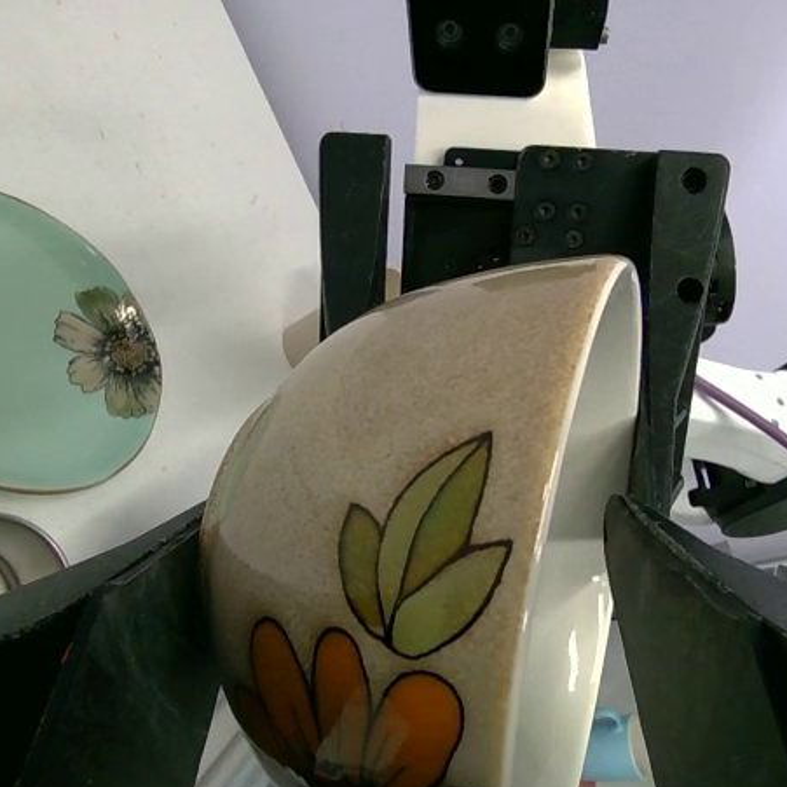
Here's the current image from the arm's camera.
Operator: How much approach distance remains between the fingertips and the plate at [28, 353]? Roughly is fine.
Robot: around 23 centimetres
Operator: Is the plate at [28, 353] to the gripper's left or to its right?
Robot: left
